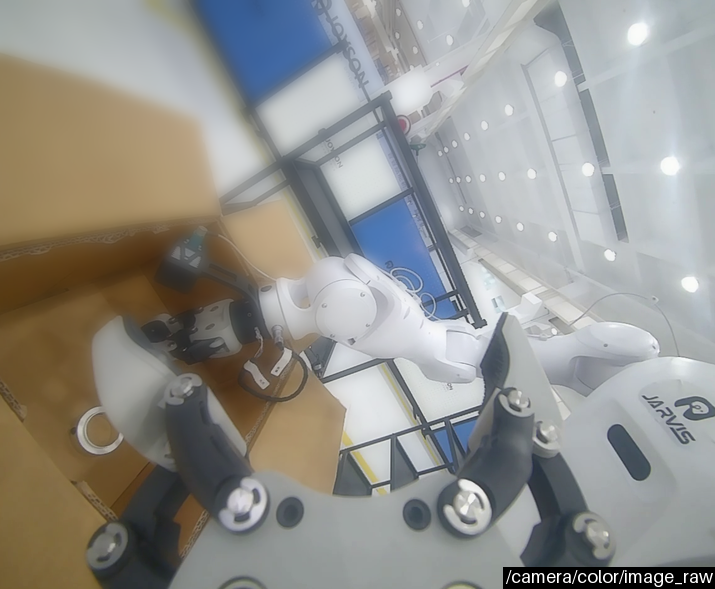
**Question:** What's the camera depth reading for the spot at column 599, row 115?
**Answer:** Close to 4.03 m.

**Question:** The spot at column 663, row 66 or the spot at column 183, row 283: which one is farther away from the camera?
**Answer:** The spot at column 663, row 66.

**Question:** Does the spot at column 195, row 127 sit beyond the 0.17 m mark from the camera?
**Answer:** Yes.

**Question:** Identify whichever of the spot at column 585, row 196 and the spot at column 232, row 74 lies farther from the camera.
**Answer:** The spot at column 585, row 196 is deeper.

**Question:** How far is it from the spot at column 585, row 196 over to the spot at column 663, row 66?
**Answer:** 1.95 m

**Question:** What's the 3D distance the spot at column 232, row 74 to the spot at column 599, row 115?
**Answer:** roughly 4.77 m

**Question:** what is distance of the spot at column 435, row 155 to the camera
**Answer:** It's 6.49 m away.

